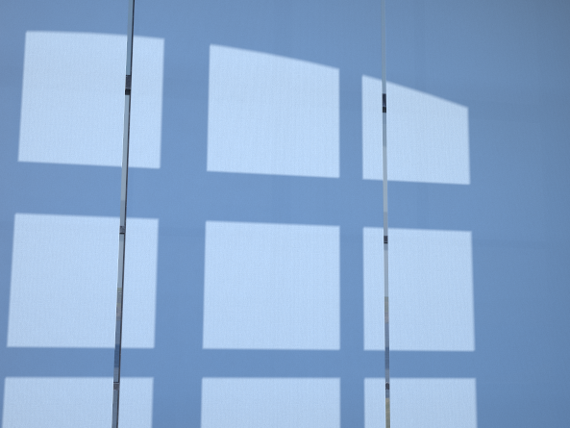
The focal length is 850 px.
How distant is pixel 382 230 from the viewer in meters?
4.41

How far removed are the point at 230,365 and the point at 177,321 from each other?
1.10 ft

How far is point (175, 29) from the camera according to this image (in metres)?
4.29

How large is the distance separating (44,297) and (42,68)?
111cm

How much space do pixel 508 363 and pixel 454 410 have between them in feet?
1.28

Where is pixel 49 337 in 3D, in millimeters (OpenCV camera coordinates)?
(-1096, 572, 3948)

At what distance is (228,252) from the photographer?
420 centimetres

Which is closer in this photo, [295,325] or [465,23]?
[295,325]

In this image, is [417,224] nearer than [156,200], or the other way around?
[156,200]

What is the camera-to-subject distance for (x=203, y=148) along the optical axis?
13.9 feet

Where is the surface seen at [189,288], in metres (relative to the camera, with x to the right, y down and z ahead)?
(-0.46, 0.36, 4.13)

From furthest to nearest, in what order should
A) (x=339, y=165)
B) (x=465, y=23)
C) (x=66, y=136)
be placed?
(x=465, y=23)
(x=339, y=165)
(x=66, y=136)

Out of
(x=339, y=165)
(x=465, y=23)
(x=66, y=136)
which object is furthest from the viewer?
(x=465, y=23)

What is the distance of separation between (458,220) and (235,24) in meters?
1.55

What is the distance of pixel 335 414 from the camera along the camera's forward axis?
13.8 feet

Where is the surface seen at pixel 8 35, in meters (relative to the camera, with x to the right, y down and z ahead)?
(-1.35, -0.87, 4.08)

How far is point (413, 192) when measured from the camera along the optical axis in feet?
14.7

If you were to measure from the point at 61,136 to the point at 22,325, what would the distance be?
917mm

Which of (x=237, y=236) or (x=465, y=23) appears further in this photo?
(x=465, y=23)

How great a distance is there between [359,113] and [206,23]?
918 millimetres

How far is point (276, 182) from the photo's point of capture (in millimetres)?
4306

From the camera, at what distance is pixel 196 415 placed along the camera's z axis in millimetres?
4058

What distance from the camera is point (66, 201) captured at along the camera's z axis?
4.05 metres
